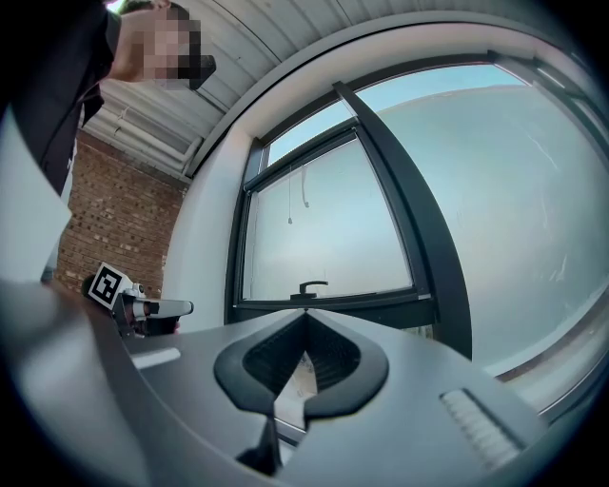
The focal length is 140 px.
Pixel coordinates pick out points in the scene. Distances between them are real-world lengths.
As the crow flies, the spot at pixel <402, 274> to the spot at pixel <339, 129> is 695mm.
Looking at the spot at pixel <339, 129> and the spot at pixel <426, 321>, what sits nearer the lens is the spot at pixel <426, 321>.
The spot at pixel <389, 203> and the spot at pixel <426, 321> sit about 360mm from each other.
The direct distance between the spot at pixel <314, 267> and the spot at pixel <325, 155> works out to 605mm.
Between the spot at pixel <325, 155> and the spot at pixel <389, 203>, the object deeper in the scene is the spot at pixel <325, 155>.
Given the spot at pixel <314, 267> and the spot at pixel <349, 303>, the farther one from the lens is the spot at pixel <314, 267>.
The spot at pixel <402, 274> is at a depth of 391mm.
